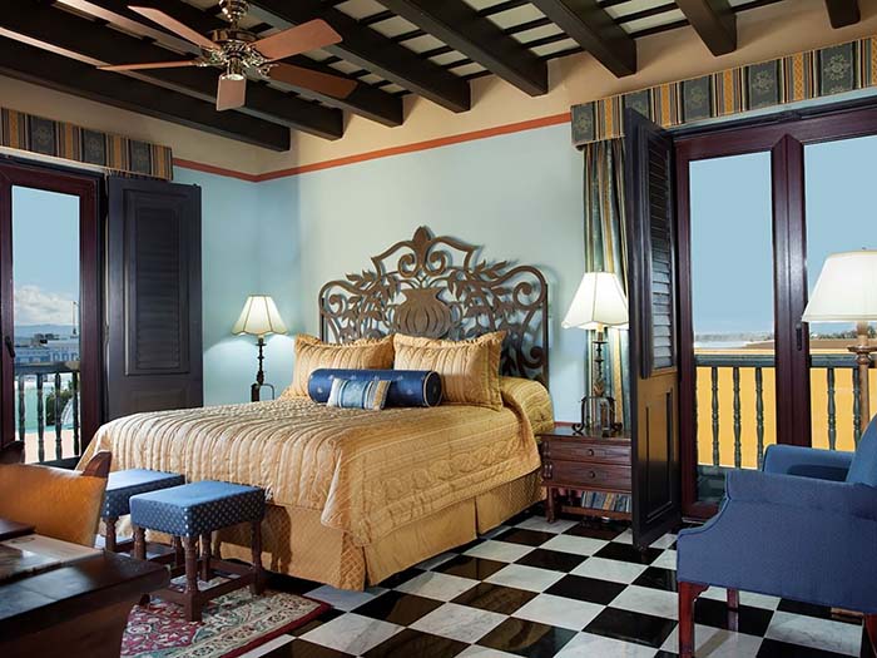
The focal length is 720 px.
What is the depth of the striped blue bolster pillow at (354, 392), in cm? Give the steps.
Opposite edges: (329, 391), (386, 395)
Physical size ≈ 33.4 cm
Apparent size = √((386 − 329)² + (395 − 391)²) = 57 px
Depth = focal length × physical size ÷ apparent size = 720 × 33.4 ÷ 57 = 421.9 cm
